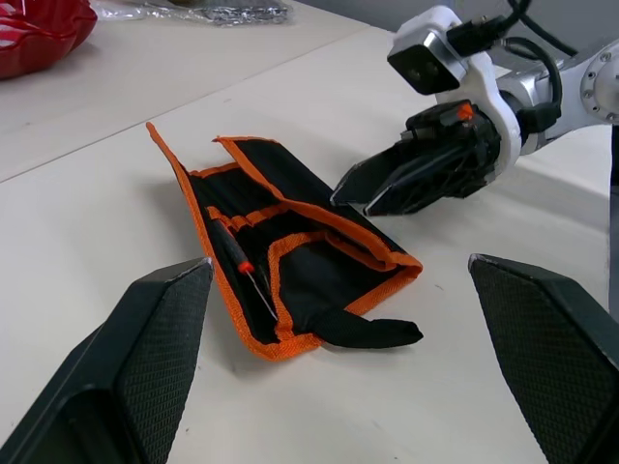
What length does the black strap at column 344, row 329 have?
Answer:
approximately 58mm
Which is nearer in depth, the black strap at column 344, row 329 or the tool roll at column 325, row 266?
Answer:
the black strap
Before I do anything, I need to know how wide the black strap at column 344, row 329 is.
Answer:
approximately 15mm
